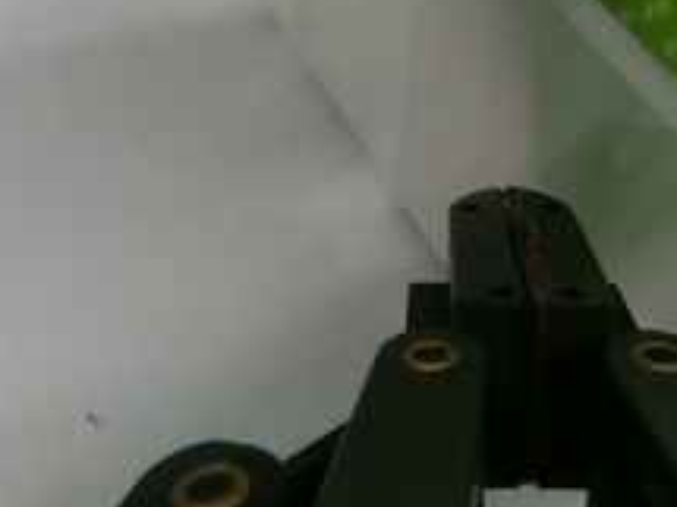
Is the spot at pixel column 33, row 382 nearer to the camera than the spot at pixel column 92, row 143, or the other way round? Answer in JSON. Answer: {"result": "spot at pixel column 33, row 382"}
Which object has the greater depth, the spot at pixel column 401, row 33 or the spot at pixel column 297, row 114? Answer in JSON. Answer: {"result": "spot at pixel column 297, row 114"}
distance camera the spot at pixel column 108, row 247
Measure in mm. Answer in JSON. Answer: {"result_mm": 161}
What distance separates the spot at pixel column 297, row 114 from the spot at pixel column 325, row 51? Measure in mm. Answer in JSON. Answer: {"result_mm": 22}
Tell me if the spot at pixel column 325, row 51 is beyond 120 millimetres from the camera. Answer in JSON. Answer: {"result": true}
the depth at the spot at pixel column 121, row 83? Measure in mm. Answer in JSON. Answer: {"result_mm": 184}
